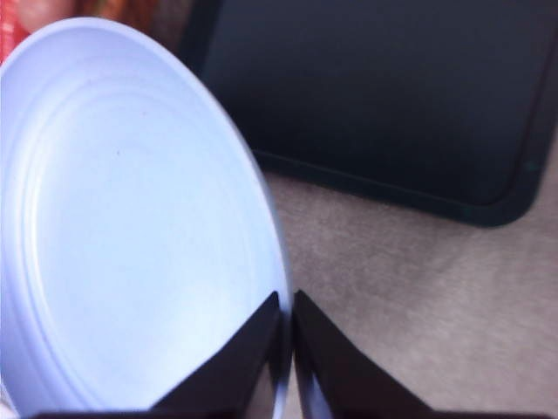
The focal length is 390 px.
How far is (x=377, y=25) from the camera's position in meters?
0.272

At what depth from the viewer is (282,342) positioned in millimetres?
102

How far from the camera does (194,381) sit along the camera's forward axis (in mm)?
73

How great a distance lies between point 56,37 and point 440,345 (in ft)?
0.787

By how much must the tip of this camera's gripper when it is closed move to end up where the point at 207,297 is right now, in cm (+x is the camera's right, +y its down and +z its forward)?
(-3.1, 0.4, 2.7)

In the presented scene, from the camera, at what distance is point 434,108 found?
0.250 meters

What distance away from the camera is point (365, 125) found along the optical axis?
26.4cm

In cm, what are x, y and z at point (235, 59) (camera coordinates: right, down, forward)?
(-3.9, -11.7, 31.0)

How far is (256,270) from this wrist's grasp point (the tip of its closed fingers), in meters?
0.017

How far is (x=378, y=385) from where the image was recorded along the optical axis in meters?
0.071

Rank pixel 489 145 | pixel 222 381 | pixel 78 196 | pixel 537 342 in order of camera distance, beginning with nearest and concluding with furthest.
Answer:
pixel 222 381
pixel 78 196
pixel 537 342
pixel 489 145

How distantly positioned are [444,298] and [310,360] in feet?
0.571

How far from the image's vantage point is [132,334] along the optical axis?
176mm

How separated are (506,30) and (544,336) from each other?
181mm

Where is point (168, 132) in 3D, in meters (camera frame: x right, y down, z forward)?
(-0.043, -0.028, 0.145)

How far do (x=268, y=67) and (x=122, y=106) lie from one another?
0.548 ft

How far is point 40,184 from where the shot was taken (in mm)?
192

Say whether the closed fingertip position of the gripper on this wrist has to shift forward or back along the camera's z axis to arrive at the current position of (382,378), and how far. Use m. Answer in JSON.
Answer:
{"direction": "back", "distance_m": 0.050}

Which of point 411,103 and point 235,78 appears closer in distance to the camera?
point 411,103

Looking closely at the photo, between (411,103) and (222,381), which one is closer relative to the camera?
(222,381)

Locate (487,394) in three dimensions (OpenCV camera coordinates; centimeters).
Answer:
(11.1, 10.2, 21.7)

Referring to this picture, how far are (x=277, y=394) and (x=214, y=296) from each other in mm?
52

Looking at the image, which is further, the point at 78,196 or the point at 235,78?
the point at 235,78

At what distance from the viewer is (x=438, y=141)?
0.806 feet

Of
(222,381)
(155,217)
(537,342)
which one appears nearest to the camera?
(222,381)

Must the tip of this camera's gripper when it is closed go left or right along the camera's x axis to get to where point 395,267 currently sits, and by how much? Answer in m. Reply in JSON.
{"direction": "right", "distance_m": 0.067}
